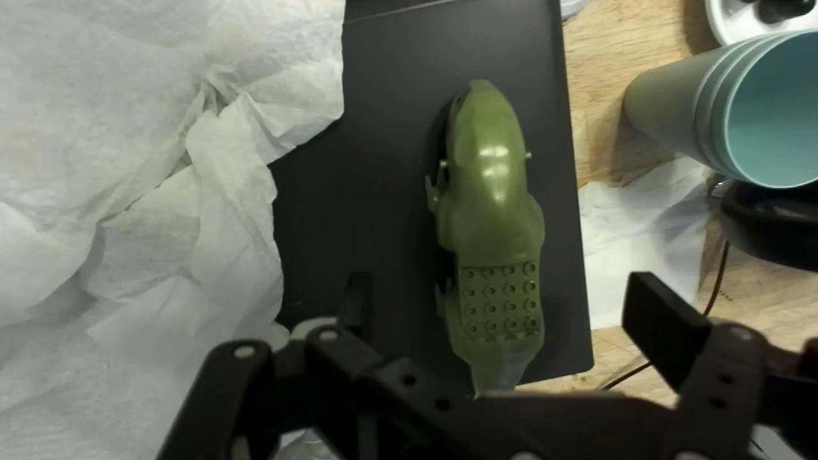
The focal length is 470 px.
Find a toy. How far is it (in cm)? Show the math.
Pixel: (489, 224)
Opposite edges: (437, 241), (544, 231)
Size in pixels = sqrt((544 - 437)^2 + (241 - 231)^2) = 107 px
True size: about 4.5 cm
Distance from the camera = focal length * true size / size in pixels = 470 * 4.5 / 107 = 19.8 cm
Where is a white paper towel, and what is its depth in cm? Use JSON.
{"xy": [643, 219], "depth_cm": 46.1}
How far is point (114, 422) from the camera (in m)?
0.254
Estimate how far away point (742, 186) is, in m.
0.388
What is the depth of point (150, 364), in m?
0.218
